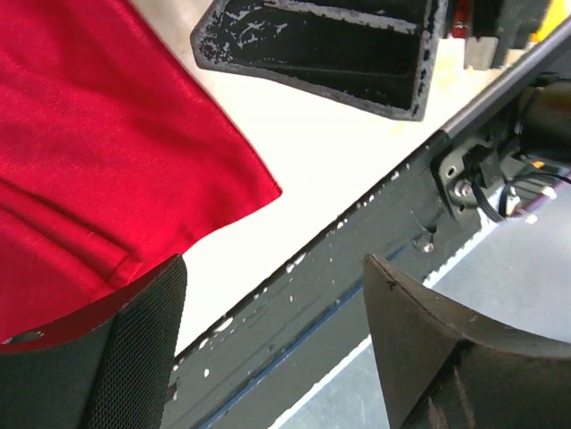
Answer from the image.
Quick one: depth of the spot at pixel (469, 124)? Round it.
0.29 m
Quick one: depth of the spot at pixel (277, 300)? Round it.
0.27 m
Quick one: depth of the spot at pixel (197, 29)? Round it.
0.13 m
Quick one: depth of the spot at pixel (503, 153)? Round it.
0.31 m
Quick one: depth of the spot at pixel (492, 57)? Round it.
0.10 m
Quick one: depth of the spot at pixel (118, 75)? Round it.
0.16 m
